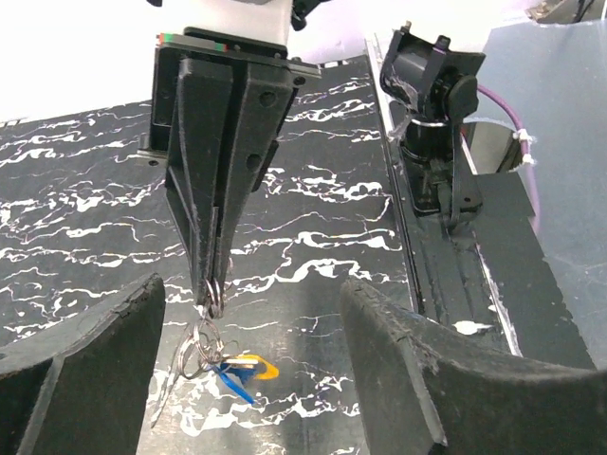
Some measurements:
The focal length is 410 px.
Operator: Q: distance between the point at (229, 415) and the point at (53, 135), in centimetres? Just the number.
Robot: 59.7
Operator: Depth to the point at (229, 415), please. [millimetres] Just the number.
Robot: 357
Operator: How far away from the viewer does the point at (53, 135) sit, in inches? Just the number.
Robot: 26.8
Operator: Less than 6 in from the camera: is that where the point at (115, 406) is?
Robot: Yep
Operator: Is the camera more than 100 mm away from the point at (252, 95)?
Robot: Yep
